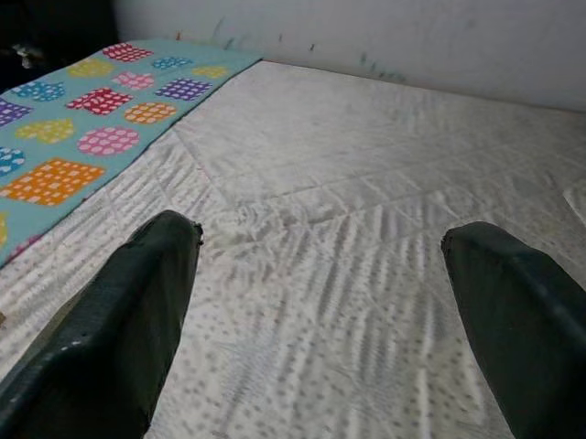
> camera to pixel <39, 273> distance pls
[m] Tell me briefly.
Its depth is about 0.535m.
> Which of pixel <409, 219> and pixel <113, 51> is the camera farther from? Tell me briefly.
That would be pixel <113, 51>.
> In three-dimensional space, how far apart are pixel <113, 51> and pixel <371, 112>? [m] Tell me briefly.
~0.879m
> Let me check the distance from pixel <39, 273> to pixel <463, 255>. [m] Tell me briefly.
Best guess: 0.603m.
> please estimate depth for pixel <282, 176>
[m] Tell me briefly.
Approximately 0.773m.
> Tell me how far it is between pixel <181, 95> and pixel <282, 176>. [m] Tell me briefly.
Roughly 0.470m in a straight line.
